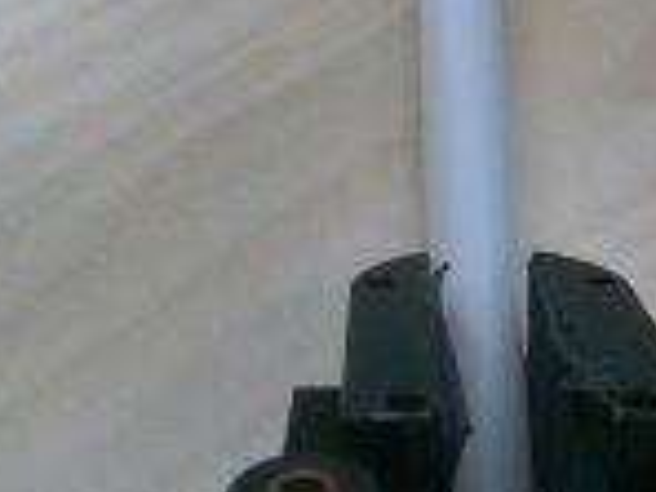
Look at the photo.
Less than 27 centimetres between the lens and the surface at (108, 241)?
Yes

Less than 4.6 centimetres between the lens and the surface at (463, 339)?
No

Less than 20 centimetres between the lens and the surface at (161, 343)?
Yes

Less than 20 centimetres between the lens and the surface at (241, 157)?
Yes

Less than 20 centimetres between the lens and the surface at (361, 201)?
Yes

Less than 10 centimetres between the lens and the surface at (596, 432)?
Yes

